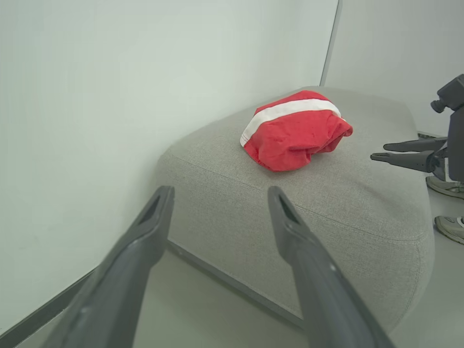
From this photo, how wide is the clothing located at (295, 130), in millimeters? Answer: roughly 177 millimeters
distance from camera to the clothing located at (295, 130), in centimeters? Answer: roughly 39.7 centimeters
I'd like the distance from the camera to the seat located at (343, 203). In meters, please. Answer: roughly 0.369 meters
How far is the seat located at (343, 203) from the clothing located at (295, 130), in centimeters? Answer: roughly 14.1 centimeters
